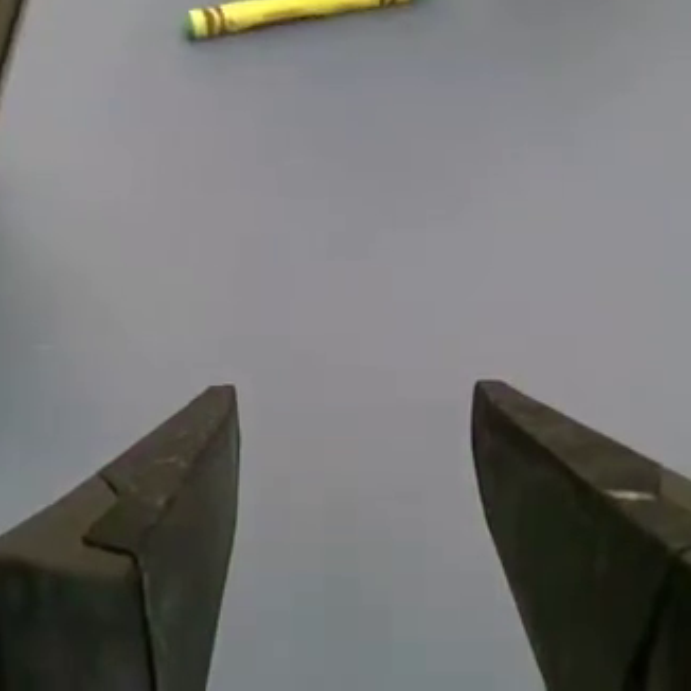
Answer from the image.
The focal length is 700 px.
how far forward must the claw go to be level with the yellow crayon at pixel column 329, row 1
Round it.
About 17 cm, forward only.
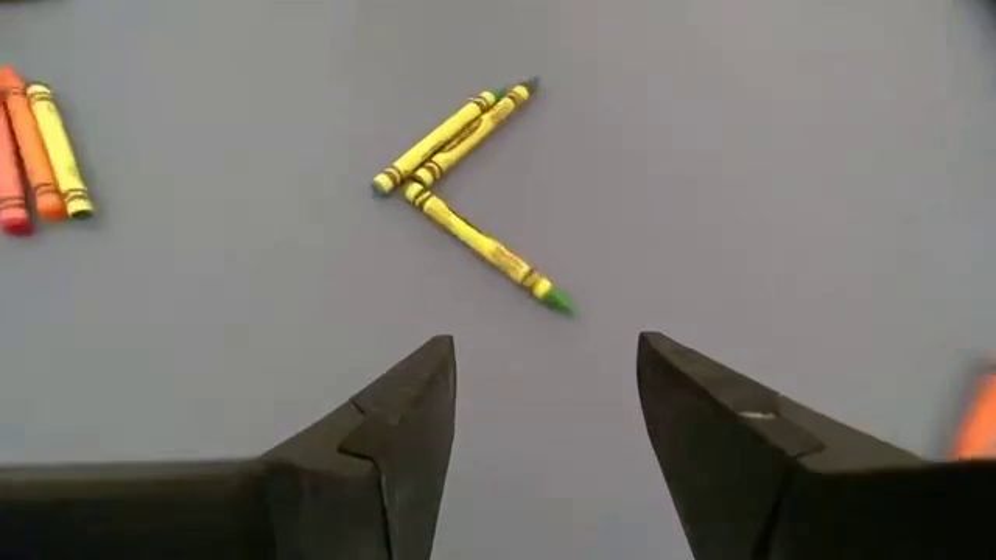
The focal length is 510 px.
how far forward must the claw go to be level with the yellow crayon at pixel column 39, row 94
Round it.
About 14 cm, forward only.
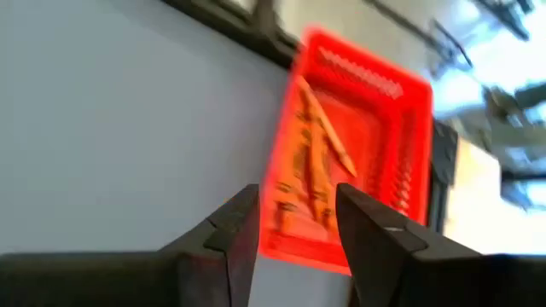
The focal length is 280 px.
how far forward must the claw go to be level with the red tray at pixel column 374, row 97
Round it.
About 15 cm, forward only.
